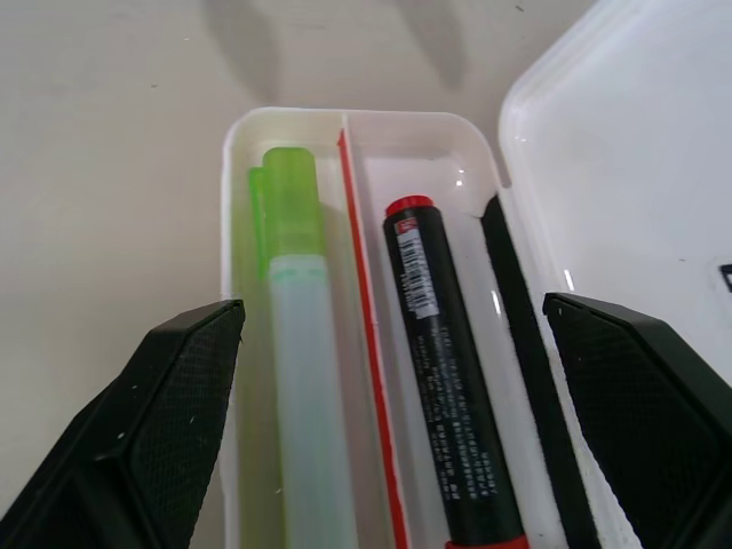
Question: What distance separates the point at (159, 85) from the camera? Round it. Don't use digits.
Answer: sixteen centimetres

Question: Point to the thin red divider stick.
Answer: (373, 357)

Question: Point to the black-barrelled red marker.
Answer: (435, 361)

